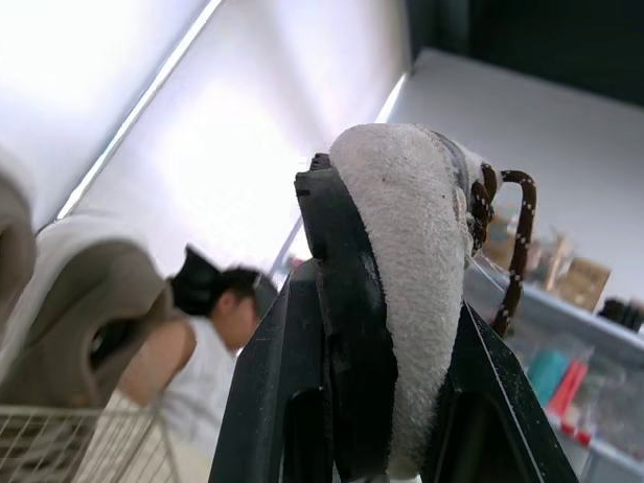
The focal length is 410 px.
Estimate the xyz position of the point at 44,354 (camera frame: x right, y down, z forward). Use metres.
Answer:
(-0.177, 0.072, 0.260)

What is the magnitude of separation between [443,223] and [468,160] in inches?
1.65

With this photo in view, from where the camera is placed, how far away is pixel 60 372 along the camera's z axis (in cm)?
26.1

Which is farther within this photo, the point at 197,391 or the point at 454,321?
the point at 197,391

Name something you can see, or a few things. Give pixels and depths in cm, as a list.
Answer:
- person [204, 382]: 104.0 cm

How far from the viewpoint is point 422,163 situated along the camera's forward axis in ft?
0.233

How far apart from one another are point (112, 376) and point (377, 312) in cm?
31.4

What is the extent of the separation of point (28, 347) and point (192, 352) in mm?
838

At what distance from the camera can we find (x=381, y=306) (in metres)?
0.061

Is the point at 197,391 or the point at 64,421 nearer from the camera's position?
the point at 64,421

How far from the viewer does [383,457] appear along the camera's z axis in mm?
63

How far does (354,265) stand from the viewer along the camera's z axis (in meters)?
0.064

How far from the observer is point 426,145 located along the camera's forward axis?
76mm

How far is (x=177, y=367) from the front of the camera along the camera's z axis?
102.7 cm

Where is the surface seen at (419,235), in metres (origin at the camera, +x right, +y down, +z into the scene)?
(0.015, -0.001, 0.062)

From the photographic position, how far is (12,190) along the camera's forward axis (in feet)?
0.674

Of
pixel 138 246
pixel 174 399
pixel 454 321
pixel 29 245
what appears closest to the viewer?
pixel 454 321

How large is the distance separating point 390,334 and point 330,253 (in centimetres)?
1.6
